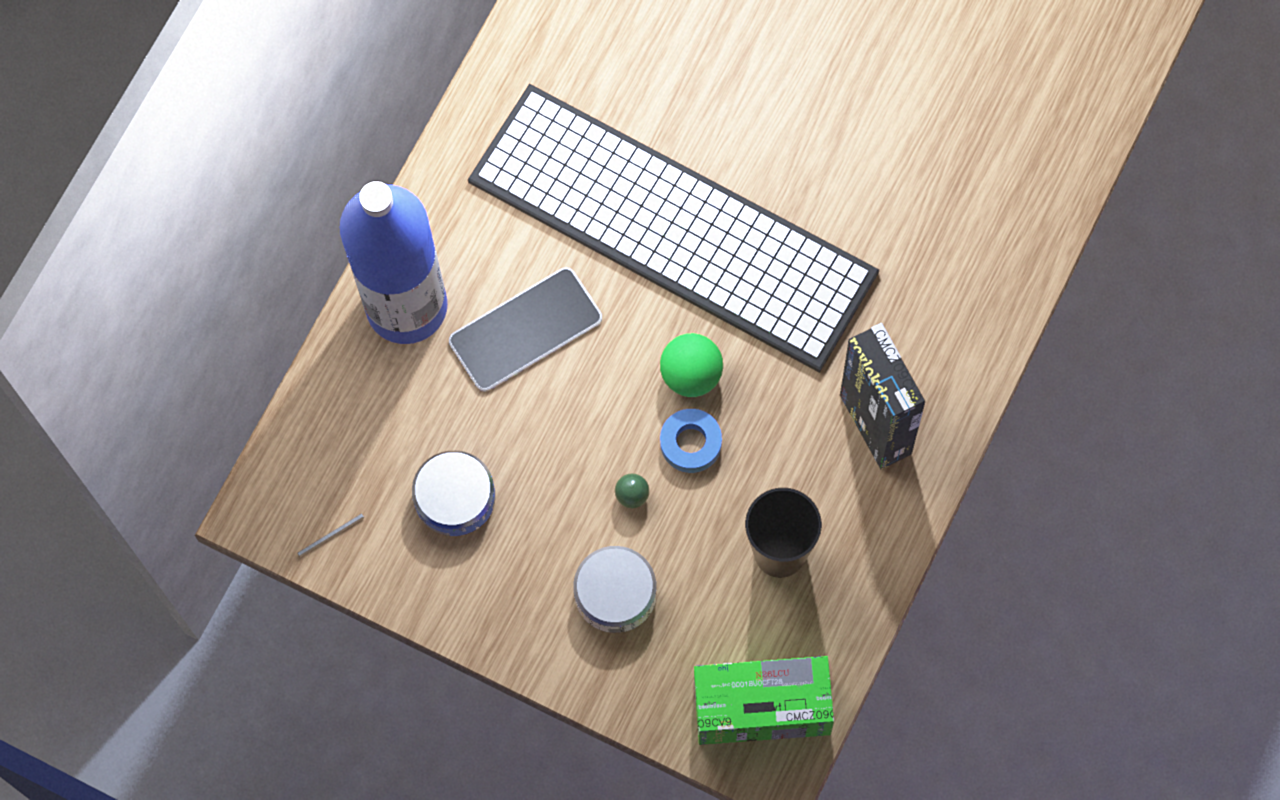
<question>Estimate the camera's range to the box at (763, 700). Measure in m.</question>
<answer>~2.8m</answer>
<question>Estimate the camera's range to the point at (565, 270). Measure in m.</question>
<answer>~3.0m</answer>
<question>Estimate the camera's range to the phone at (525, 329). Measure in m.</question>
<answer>~3.0m</answer>
